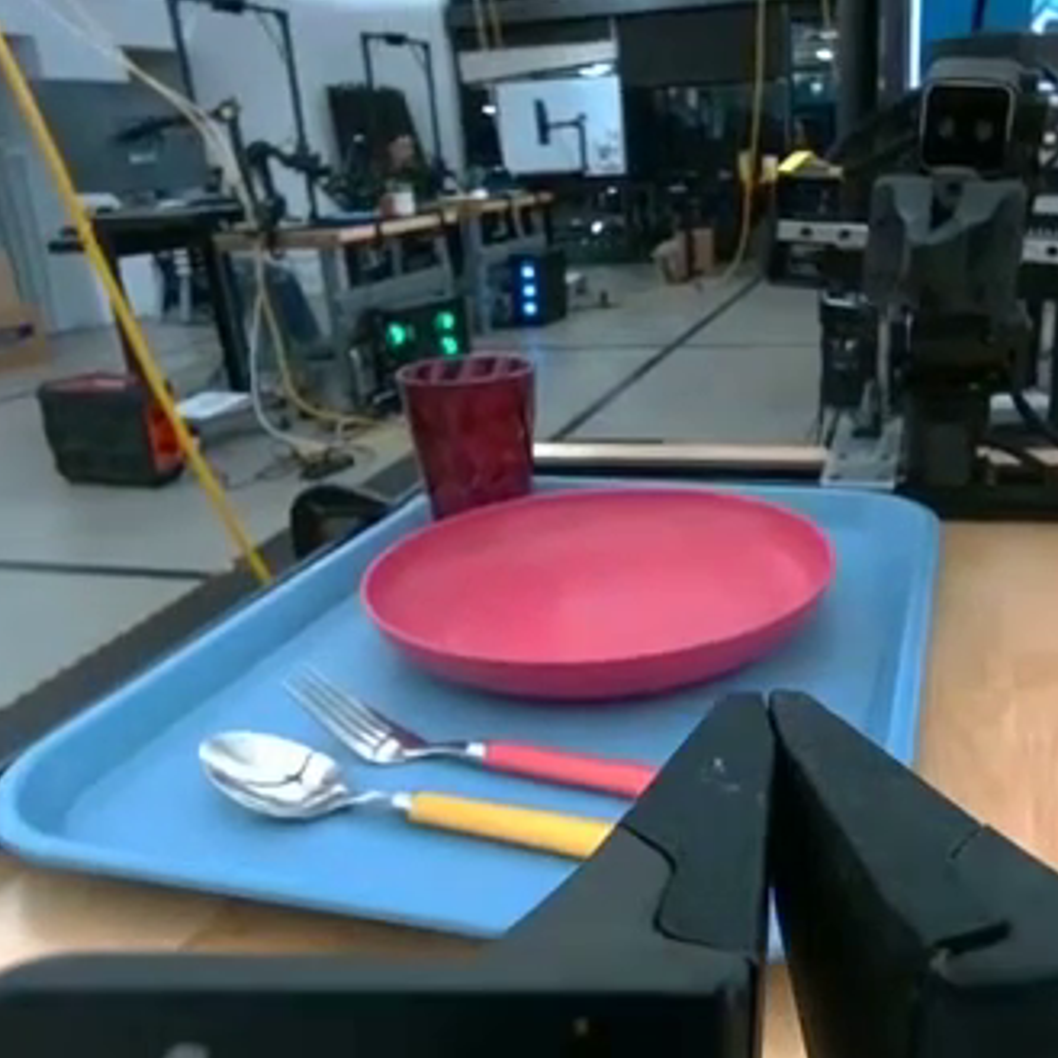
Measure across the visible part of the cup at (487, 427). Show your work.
Actual span ≈ 7.8 cm
Edges: (413, 442), (533, 418)
Span in pixels = √((533 − 413)² + (442 − 418)²) = 122 px
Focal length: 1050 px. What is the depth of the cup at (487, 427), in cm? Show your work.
Distance = focal length × actual span ÷ span in pixels = 1050 × 7.8 ÷ 122 = 67.1 cm
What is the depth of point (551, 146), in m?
5.686
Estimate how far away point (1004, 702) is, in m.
0.473
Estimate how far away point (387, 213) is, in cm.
515.4
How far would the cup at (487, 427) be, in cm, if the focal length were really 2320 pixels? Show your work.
Distance = focal length × actual span ÷ span in pixels = 2320 × 7.8 ÷ 122 = 148.3 cm
